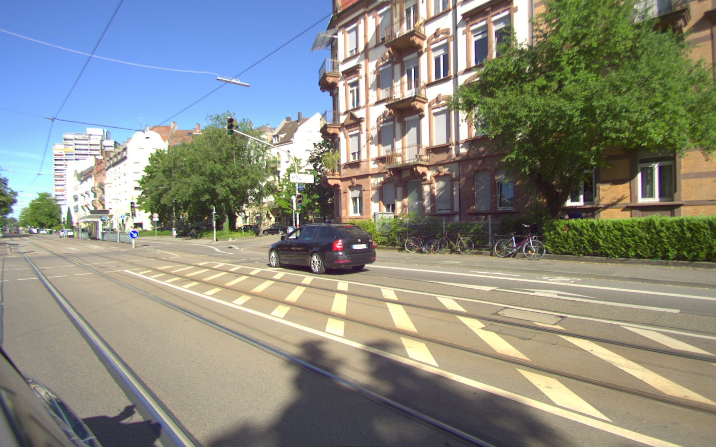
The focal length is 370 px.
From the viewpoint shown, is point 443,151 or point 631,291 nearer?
point 631,291

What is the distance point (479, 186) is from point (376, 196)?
7.36 meters

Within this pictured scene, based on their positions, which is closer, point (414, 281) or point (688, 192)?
point (414, 281)

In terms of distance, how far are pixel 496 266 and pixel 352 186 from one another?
1544 cm

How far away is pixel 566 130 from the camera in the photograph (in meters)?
11.0

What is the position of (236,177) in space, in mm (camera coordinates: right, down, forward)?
(-12085, -4504, 38649)

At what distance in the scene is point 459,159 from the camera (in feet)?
65.0

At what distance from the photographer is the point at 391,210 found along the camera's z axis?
24.0 meters

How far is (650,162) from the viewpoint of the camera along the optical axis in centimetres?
1459

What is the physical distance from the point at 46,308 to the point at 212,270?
630 cm

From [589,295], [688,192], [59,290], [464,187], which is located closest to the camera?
[589,295]

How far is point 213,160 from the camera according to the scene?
4013 cm

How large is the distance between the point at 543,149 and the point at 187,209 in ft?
134

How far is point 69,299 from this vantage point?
8.61 meters

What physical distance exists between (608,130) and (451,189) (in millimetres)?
10422

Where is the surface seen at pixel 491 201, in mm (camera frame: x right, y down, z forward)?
(6952, -1020, 18604)

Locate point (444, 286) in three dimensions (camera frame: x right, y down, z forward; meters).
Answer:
(2.15, 1.46, 8.68)

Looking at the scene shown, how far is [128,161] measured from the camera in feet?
241

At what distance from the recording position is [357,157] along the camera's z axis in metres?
26.3

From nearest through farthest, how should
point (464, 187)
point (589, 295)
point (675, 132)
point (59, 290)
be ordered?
point (589, 295) < point (675, 132) < point (59, 290) < point (464, 187)

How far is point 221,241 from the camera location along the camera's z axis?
1495 inches

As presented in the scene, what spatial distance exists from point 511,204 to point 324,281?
40.4ft

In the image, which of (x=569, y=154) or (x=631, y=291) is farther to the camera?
(x=569, y=154)
